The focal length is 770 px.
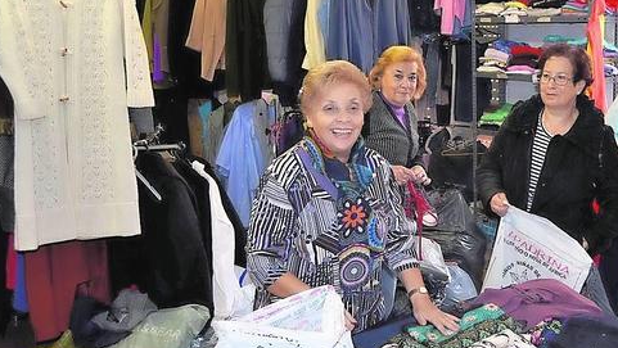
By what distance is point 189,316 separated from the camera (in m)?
3.07

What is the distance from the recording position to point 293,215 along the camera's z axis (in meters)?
1.96

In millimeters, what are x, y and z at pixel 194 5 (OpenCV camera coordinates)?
(-781, -1152, 5294)

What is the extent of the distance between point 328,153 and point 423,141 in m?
2.69

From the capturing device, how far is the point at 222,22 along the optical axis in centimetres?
502

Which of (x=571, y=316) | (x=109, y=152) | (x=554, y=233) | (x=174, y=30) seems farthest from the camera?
(x=174, y=30)

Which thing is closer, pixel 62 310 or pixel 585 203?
pixel 585 203

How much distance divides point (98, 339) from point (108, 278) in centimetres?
43

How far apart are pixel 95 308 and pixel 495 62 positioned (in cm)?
286

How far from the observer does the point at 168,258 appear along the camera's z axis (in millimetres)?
3263

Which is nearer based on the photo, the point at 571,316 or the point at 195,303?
the point at 571,316

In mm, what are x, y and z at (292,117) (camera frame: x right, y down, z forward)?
(-89, -303, 4130)

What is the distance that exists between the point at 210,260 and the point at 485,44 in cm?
263

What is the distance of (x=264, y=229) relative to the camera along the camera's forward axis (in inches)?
77.5

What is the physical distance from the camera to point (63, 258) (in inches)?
134

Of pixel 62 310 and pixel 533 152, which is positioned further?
pixel 62 310

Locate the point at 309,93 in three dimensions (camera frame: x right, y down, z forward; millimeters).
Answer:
(0, -214, 2039)

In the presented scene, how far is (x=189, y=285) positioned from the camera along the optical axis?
3.23 m

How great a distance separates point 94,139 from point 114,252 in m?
0.67

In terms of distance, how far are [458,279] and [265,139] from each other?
77.7 inches

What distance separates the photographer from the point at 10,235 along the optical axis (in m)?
3.46

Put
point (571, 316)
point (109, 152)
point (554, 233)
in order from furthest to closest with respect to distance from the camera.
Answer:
point (109, 152), point (554, 233), point (571, 316)

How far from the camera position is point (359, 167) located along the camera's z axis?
2053 millimetres
